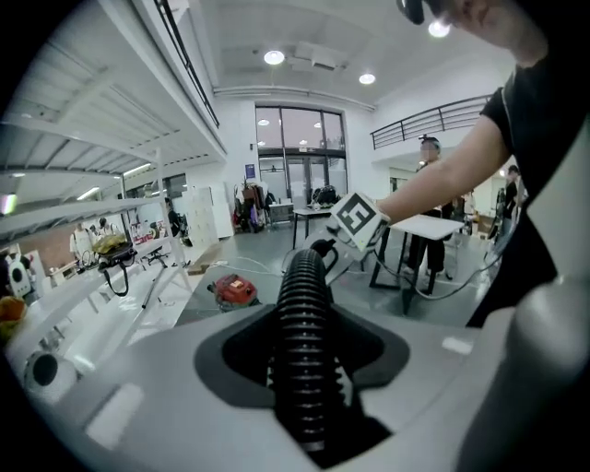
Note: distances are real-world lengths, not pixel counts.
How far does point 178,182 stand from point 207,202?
1804 mm

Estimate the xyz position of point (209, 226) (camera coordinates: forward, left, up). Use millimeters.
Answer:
(3930, 2827, 327)

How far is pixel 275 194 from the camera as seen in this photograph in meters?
4.932

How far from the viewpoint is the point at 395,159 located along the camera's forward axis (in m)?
4.636

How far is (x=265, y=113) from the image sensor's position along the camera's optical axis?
4.127 meters

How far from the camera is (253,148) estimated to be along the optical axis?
414.6 cm

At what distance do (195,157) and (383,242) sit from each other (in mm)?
5447

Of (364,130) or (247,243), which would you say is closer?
(247,243)

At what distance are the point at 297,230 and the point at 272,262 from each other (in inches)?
75.17

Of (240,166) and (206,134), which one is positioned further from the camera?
(240,166)

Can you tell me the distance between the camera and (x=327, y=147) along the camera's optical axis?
5063 millimetres

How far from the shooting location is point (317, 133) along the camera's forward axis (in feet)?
15.832

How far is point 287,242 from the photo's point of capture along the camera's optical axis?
306.7cm

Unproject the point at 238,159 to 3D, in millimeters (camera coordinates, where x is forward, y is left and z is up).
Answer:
(4097, 2052, 2579)

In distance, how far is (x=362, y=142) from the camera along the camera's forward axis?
16.593 feet

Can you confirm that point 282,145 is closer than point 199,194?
No

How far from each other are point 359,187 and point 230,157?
5.105 metres
